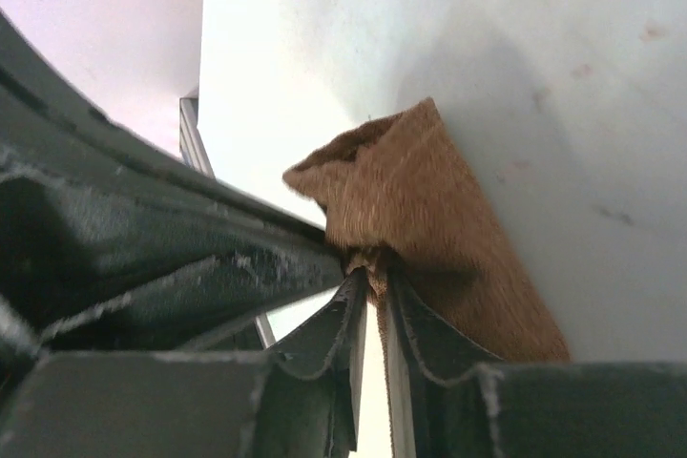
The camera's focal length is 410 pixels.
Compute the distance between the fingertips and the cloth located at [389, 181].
0.051 m

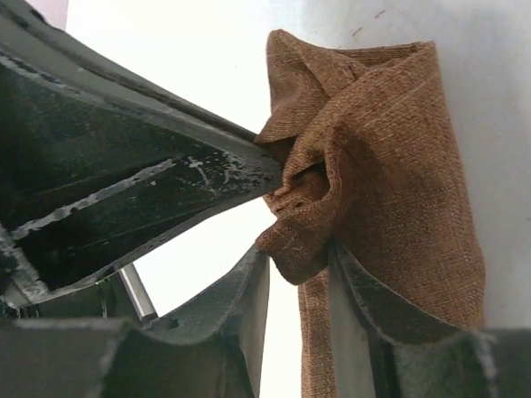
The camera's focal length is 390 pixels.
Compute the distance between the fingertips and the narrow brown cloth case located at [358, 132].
0.055 m

